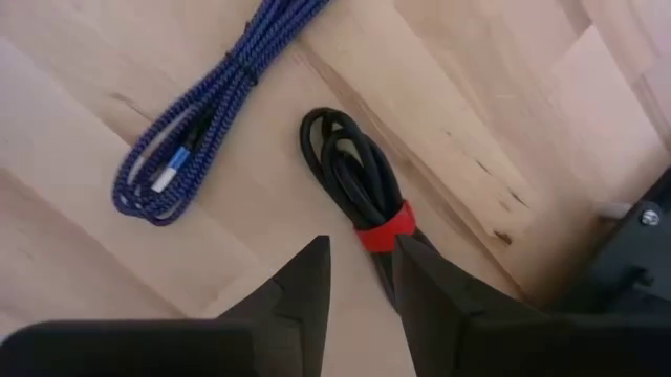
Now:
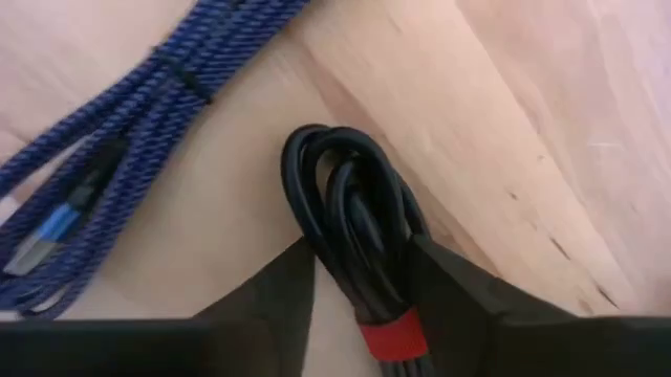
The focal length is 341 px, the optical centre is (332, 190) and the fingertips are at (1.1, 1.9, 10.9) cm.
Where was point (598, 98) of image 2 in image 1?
[496, 67]
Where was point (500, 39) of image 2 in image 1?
[428, 32]
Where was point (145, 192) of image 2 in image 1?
[223, 140]
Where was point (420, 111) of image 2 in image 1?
[383, 82]
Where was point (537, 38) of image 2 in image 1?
[451, 30]
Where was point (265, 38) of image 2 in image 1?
[290, 40]
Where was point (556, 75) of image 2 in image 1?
[467, 54]
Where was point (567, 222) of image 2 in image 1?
[486, 149]
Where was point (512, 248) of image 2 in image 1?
[451, 168]
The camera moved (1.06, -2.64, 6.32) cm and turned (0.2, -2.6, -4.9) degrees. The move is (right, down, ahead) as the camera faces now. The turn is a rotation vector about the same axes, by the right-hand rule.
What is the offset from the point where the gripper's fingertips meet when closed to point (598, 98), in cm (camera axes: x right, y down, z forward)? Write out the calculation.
Same point in image 1: (496, 67)
Lens distortion: small
Without the rotation = (496, 67) rotated by (-0.2, 2.6, 4.9) degrees = (525, 81)
Shift in x = 525 - 598 = -73 px
Pixels from centre = 525 - 332 = 193 px
Depth = (focal length * move right - pixels from centre * move ahead) / shift = (341 * 1.06 - 193 * 6.32) / (-73) = (361.46 - 1219.76) / (-73) = -858.3 / (-73) = 11.8 cm
Right of the camera = (x - centre x) * depth / focal length = (598 - 332) * 11.8 / 341 = 9.2 cm
Down from the camera = (y - centre y) * depth / focal length = (98 - 190) * 11.8 / 341 = -3.2 cm
Offset = (right, down, depth) - fingertips = (9.2, -3.2, 11.8) - (1.1, 1.9, 10.9) = (8.1, -5.1, 0.9) cm
Between the fingers? no
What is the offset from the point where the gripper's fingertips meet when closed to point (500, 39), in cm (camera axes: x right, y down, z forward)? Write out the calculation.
Same point in image 1: (428, 32)
Lens distortion: small
Without the rotation = (428, 32) rotated by (-0.2, 2.6, 4.9) degrees = (458, 41)
Shift in x = 458 - 500 = -42 px
Pixels from centre = 458 - 332 = 126 px
Depth = (focal length * move right - pixels from centre * move ahead) / shift = (341 * 1.06 - 126 * 6.32) / (-42) = (361.46 - 796.32) / (-42) = -434.86 / (-42) = 10.4 cm
Right of the camera = (x - centre x) * depth / focal length = (500 - 332) * 10.4 / 341 = 5.1 cm
Down from the camera = (y - centre y) * depth / focal length = (39 - 190) * 10.4 / 341 = -4.6 cm
Offset = (right, down, depth) - fingertips = (5.1, -4.6, 10.4) - (1.1, 1.9, 10.9) = (4.0, -6.5, -0.5) cm
Between the fingers? no
